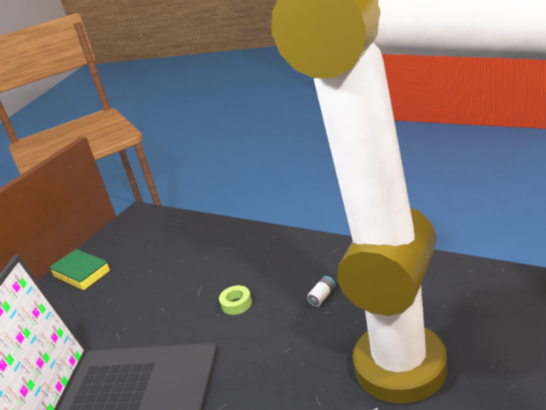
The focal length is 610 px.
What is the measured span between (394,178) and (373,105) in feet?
0.31

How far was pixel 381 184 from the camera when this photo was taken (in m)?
0.68

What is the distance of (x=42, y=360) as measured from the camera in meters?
0.91

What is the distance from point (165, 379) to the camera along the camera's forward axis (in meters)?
0.93

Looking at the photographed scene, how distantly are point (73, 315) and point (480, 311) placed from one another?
0.71 m

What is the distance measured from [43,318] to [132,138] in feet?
4.37

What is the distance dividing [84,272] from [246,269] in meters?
0.33

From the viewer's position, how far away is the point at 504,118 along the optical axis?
2.69 metres

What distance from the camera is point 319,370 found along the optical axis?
2.952 ft

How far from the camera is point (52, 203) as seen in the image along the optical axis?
54.41 inches

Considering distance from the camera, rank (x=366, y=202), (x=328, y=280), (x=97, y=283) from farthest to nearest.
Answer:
(x=97, y=283) > (x=328, y=280) > (x=366, y=202)

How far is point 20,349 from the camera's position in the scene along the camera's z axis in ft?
2.87

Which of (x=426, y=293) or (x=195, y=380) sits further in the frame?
(x=426, y=293)

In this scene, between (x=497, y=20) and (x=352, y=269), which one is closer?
(x=497, y=20)

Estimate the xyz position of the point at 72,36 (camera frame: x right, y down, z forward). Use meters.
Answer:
(-0.771, -0.646, 2.337)

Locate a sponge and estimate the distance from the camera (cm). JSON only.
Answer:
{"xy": [79, 269], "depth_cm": 120.7}

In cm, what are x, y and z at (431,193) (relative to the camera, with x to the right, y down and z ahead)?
(61.5, -4.5, 236.8)

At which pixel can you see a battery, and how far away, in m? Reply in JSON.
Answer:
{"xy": [321, 291], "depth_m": 1.015}

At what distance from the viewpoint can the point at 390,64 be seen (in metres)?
2.83
